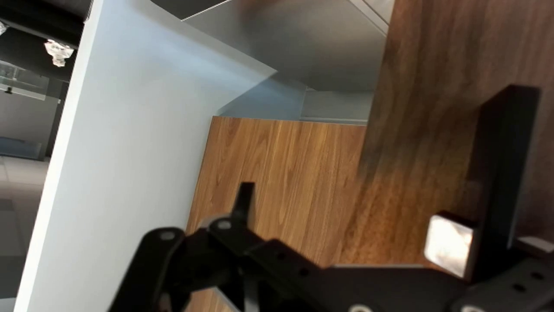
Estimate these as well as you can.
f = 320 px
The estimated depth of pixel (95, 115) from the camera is 70.0 cm.
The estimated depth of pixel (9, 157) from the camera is 528.5 cm.
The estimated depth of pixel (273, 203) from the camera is 63.6 cm.
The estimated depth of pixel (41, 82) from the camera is 532.3 cm.
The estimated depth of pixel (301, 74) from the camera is 91.8 cm.
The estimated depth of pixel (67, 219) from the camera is 69.4 cm.
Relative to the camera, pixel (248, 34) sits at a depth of 69.8 cm.
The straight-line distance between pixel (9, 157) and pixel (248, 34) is 637.1 cm.
